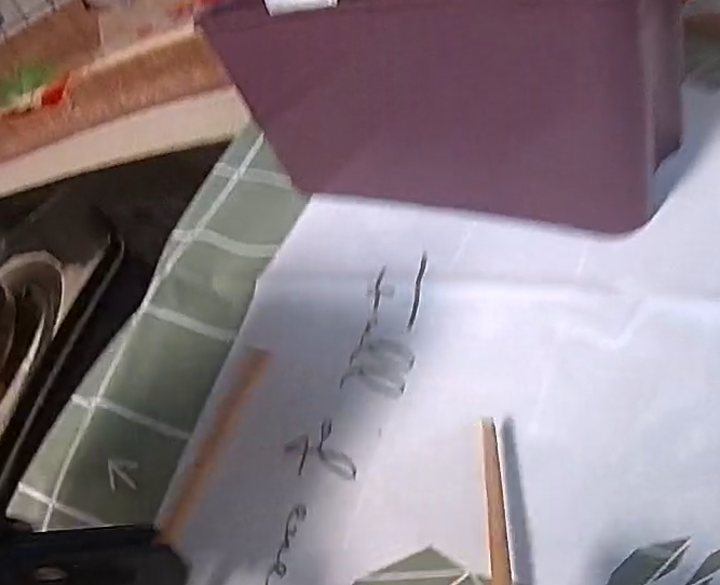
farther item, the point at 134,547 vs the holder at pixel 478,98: the holder at pixel 478,98
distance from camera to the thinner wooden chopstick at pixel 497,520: 18.4 cm
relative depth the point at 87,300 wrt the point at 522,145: 11.4 cm
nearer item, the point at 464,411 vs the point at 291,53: the point at 464,411
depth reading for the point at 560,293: 23.3 cm
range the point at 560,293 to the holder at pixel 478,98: 7.6 cm
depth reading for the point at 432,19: 20.8 cm
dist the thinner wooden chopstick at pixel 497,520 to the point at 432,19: 16.1 cm
